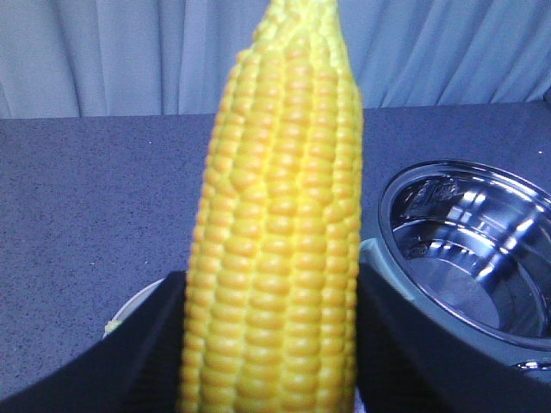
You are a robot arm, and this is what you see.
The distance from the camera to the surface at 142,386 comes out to 3 inches.
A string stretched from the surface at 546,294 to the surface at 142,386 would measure 20 inches.
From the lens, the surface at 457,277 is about 21 inches away.
